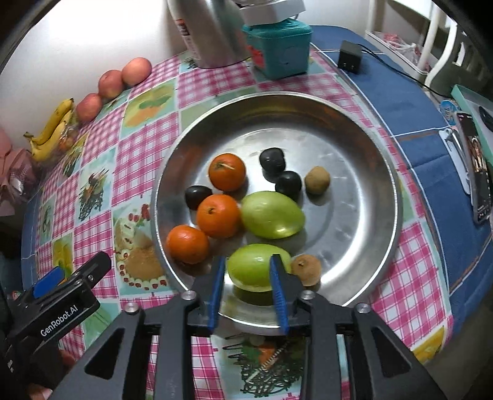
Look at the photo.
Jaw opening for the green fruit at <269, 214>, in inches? 1.9 in
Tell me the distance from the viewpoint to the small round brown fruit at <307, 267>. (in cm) 13.4 cm
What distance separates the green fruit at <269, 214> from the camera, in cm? 13.9 cm
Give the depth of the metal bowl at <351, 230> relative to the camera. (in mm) 153 mm
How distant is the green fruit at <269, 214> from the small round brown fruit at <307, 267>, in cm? 5.0 cm
